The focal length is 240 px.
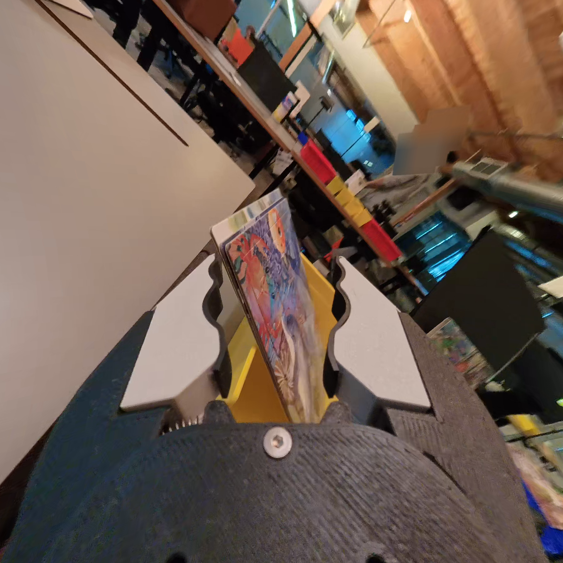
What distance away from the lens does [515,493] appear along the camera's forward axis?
0.047 meters

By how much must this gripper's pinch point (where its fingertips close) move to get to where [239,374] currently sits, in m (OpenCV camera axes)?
(-0.029, 0.078, 0.008)

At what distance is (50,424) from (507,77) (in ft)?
17.037

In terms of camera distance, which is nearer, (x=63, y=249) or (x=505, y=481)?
(x=505, y=481)

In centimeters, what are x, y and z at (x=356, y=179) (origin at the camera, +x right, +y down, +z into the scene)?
(64.8, -88.2, 204.4)

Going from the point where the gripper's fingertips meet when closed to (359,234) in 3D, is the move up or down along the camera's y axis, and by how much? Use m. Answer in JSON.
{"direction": "up", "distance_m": 0.357}

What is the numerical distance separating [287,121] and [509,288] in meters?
4.202

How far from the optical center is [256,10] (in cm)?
418.2

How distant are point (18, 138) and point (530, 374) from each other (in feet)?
24.084

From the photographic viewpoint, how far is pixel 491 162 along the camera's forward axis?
168.30 inches

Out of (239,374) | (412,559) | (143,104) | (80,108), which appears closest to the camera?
(412,559)

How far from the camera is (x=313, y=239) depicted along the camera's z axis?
2.182 ft

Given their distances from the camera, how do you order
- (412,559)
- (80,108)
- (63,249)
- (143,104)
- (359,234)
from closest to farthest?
1. (412,559)
2. (63,249)
3. (80,108)
4. (143,104)
5. (359,234)

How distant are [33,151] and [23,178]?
0.045 m

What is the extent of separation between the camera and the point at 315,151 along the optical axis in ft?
5.290

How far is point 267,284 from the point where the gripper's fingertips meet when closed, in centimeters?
6.0

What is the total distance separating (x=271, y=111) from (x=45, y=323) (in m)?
2.390

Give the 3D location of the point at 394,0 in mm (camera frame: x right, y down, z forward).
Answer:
(2034, -5044, 4239)

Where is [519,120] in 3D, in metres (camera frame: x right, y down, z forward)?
(3.416, -2.313, 3.390)

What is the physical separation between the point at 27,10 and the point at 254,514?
661 millimetres

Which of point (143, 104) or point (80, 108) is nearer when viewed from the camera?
point (80, 108)

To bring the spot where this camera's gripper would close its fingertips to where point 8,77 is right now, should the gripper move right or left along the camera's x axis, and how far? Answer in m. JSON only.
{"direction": "left", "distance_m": 0.294}

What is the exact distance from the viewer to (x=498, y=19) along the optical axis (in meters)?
2.891

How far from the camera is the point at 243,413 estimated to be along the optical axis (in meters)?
0.255

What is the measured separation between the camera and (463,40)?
385.9cm

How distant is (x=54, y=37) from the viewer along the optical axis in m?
0.364
